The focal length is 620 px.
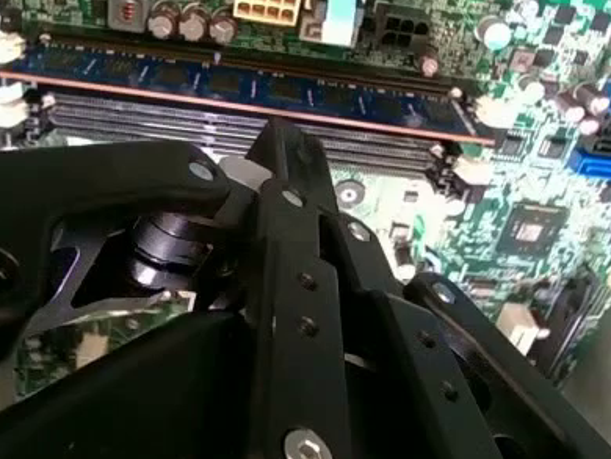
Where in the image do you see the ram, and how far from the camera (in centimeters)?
(231, 96), 16.7 centimeters

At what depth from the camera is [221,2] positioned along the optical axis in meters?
0.180

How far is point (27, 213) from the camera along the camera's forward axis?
0.252 feet

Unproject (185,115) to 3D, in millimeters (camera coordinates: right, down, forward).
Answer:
(-39, -37, 196)

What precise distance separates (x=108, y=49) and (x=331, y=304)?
12.3 cm

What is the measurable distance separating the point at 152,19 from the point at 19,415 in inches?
5.35

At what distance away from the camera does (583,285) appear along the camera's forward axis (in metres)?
0.247

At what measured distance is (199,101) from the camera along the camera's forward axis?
16.4 centimetres

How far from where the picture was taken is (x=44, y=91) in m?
0.188

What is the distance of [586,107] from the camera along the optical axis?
20.4cm

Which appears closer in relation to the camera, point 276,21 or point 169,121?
point 276,21

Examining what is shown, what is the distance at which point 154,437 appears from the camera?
0.216 ft

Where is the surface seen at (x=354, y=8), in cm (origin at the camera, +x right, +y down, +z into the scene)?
(1.3, -6.1, 16.7)

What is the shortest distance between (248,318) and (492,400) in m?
0.046

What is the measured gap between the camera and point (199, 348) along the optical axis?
0.080 meters

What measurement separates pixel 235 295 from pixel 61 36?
0.123 meters

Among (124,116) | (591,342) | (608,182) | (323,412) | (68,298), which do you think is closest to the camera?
(323,412)

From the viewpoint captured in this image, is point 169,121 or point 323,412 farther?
point 169,121
